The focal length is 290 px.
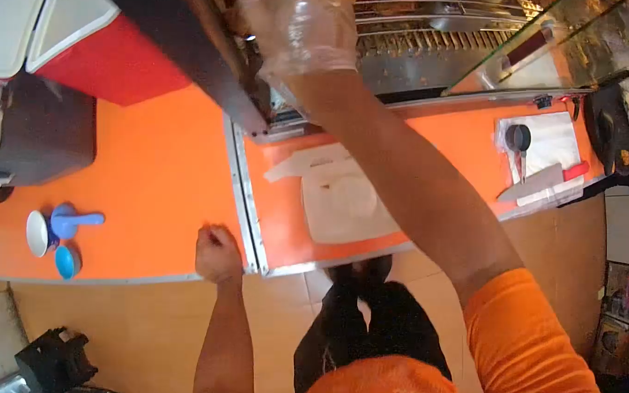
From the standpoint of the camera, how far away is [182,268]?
59.5 cm

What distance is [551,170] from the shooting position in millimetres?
541

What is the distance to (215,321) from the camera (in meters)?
0.430

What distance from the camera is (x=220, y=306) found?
17.87 inches

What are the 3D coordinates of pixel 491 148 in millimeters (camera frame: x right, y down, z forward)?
(413, -105, 566)

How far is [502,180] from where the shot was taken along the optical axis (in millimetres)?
561

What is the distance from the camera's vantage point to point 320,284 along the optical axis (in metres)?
1.432

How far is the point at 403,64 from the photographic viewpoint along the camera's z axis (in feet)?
1.416

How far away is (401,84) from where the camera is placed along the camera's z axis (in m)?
0.423

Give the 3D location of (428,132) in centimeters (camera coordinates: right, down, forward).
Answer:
(25.8, -14.1, 59.7)

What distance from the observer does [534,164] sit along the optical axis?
0.540 metres
